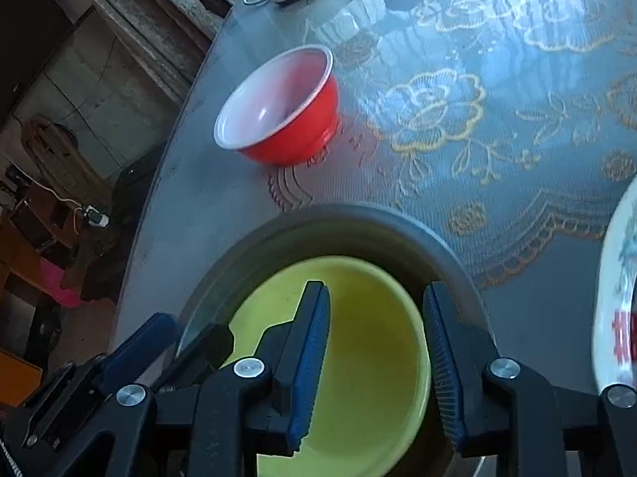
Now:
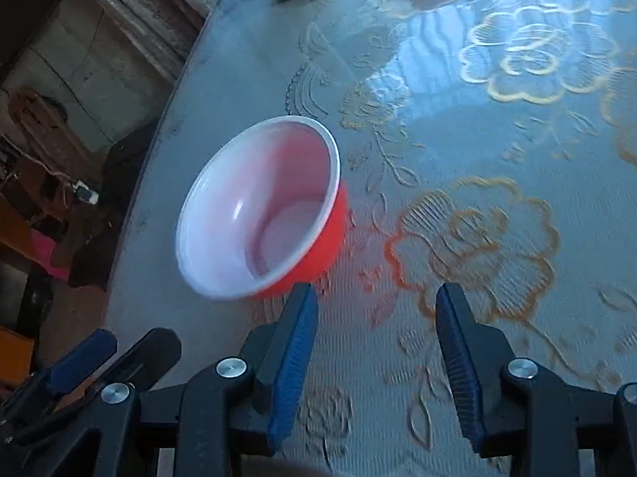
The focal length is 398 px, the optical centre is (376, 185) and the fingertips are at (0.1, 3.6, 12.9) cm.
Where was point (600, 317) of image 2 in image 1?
[520, 127]
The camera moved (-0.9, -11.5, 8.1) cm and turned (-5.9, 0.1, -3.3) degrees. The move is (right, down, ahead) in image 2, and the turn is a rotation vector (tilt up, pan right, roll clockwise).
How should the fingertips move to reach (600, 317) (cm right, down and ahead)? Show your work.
In image 1: (520, 127)
Lens distortion: too large to triangulate
Depth by eye ≈ 15.4 cm
Right of the camera ≈ 10.3 cm
Down from the camera ≈ 6.1 cm
From the fingertips = (right, down, depth) − fingertips = (10.3, 6.1, 15.4) − (0.1, 3.6, 12.9) = (10.2, 2.5, 2.5) cm
Between the fingers? no
